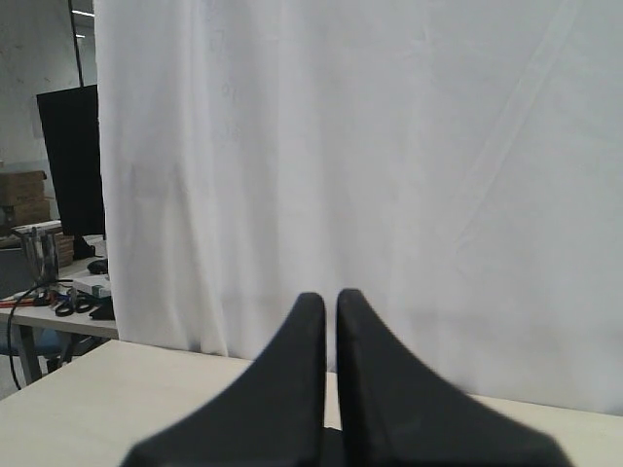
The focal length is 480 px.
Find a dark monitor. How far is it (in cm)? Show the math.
Pixel: (71, 157)
Endpoints: (66, 90), (88, 234)
Span in the image = sqrt((88 - 66)^2 + (234 - 90)^2) = 146 px
Real span ≈ 41.8 cm
Depth = focal length * real span / span in the image = 480 * 41.8 / 146 = 137.4 cm
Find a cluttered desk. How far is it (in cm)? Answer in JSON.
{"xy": [68, 297], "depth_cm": 128.4}
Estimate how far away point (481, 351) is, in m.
0.733
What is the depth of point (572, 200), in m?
0.659
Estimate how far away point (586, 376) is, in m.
0.678
